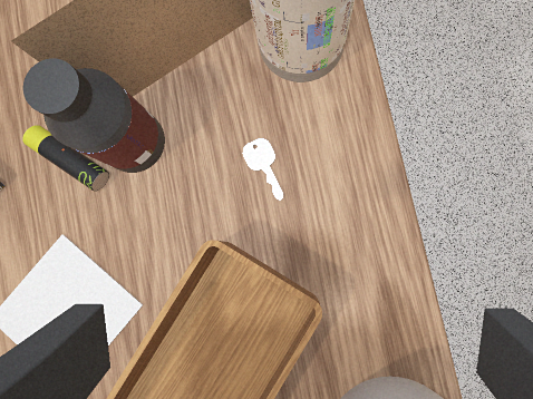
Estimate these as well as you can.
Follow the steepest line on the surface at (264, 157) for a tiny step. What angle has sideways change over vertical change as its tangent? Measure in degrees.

89

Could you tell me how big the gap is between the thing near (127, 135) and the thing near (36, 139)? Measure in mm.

5

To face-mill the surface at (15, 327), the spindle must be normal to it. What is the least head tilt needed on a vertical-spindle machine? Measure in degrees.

0

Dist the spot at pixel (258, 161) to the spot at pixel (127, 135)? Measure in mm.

94

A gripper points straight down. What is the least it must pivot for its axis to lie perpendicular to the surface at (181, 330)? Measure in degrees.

0

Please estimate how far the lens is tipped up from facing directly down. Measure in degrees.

9

